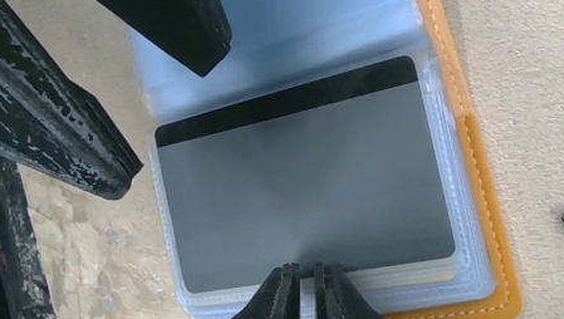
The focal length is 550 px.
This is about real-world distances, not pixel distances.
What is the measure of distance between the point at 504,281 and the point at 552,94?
0.05 meters

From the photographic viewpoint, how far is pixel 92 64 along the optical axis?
0.671 feet

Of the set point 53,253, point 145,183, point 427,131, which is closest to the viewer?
point 427,131

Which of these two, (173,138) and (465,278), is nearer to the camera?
(465,278)

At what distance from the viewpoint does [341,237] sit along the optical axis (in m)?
0.15

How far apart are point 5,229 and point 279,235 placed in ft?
0.45

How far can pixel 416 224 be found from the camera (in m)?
0.14

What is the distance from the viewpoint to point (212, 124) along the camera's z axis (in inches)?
6.61

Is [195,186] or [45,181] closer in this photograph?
[195,186]

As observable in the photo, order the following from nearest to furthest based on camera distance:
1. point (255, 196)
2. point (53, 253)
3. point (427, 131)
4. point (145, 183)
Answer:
point (427, 131) < point (255, 196) < point (145, 183) < point (53, 253)

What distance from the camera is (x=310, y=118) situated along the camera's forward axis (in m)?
0.15

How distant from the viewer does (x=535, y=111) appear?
0.472 feet

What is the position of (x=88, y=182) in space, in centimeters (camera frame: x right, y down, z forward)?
(-4.0, 0.5, 11.7)

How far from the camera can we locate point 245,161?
0.16 meters

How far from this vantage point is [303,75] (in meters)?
0.16

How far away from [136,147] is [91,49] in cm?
4.0

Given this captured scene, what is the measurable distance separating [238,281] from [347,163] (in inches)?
2.01

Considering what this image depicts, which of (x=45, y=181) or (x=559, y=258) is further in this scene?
(x=45, y=181)

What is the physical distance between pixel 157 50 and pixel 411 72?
0.279 feet

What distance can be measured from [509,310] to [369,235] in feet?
0.15

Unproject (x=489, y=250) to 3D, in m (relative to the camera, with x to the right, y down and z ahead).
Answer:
(0.057, 0.025, 0.147)

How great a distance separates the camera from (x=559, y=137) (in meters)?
0.14

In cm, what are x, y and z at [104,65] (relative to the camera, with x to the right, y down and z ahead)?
(-6.4, -3.4, 20.2)
